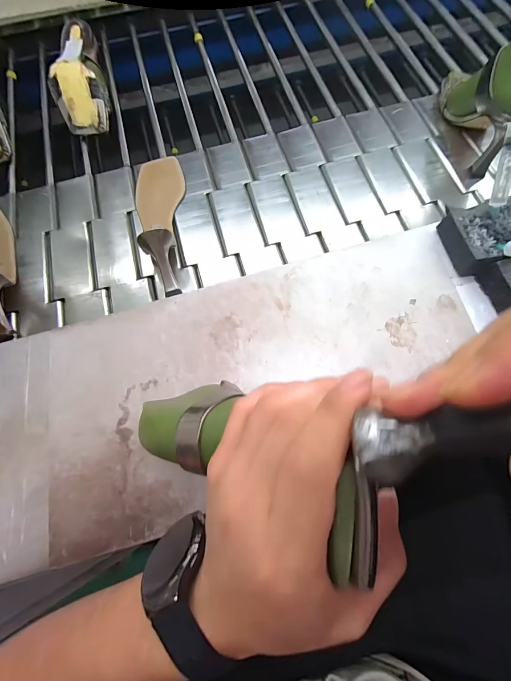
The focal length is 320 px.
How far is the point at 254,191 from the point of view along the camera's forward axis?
51.8 cm

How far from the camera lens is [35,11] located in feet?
2.129

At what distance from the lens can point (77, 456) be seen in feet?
1.090

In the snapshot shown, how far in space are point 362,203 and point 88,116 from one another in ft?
1.579

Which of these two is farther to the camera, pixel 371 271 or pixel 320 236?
pixel 320 236

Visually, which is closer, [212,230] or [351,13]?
[212,230]

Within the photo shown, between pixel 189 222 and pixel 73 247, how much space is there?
0.180 metres

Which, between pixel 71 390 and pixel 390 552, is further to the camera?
pixel 71 390

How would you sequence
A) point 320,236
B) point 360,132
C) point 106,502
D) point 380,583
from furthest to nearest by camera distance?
point 360,132
point 320,236
point 106,502
point 380,583

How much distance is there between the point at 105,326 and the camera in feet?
1.270

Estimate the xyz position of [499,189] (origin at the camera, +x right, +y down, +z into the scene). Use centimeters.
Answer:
(27.2, -16.8, 35.9)

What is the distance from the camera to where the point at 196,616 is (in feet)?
0.546

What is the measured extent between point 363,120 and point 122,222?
45.1cm

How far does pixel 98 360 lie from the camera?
1.210 feet

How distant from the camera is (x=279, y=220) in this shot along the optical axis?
1.638ft

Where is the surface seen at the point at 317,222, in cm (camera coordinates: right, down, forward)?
(9.6, -18.2, 49.5)

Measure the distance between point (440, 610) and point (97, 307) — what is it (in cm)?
56.6

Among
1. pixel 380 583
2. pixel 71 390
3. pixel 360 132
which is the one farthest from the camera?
pixel 360 132

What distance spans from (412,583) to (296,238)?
1.536 ft

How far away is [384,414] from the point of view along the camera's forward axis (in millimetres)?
119

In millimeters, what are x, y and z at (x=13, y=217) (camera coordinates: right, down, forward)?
(-387, -197, 517)

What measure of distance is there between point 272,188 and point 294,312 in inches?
9.97

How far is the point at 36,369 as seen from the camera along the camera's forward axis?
368 mm
